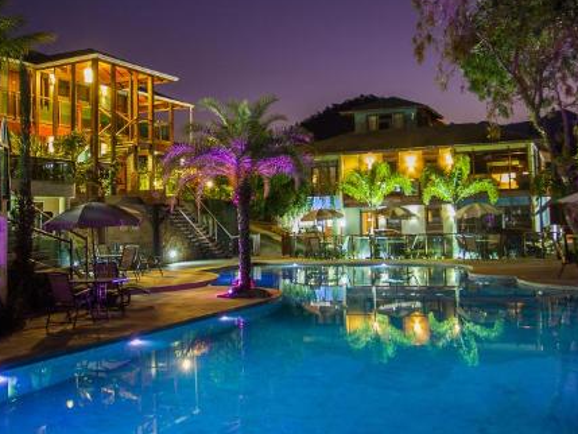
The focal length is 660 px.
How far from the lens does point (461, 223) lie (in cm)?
3317

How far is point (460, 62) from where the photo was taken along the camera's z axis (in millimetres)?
21585

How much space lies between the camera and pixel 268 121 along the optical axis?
15937 millimetres

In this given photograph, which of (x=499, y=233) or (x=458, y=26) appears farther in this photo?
(x=499, y=233)

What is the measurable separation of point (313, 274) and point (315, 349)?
11.5 m

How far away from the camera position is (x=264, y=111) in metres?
15.8

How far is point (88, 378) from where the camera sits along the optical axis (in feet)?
33.0

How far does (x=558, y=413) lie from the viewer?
26.8 feet

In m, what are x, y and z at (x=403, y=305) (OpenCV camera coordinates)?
(2.79, 2.08, 16.20)

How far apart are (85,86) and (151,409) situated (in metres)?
25.5

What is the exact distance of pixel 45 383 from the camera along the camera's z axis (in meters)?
9.62

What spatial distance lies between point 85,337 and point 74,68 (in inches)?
771

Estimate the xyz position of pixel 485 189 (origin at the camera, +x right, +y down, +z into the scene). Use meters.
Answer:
(9.28, -1.39, 31.00)

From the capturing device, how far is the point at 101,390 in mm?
9516

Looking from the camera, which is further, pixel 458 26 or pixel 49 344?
pixel 49 344

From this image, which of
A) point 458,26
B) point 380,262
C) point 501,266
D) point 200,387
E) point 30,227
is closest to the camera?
point 458,26

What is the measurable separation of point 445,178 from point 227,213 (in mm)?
10493

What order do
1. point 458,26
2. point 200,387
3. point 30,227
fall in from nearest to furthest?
point 458,26 → point 200,387 → point 30,227

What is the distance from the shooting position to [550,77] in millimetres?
21407

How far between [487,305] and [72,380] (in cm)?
977

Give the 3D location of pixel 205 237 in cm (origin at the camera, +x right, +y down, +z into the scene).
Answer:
(-350, 79, 2826)

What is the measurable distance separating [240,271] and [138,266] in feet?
17.9
